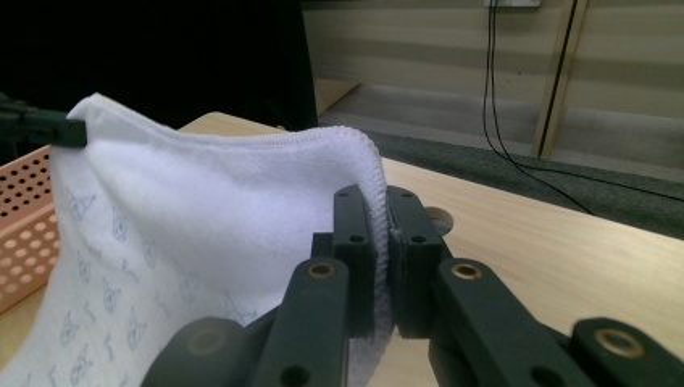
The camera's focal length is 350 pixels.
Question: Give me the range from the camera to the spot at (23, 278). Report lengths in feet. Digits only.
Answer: 1.3

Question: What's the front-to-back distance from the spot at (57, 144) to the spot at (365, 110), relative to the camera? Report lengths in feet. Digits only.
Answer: 5.6

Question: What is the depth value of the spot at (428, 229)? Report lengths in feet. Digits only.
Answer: 0.3

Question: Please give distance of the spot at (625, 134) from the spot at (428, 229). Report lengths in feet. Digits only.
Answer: 5.9

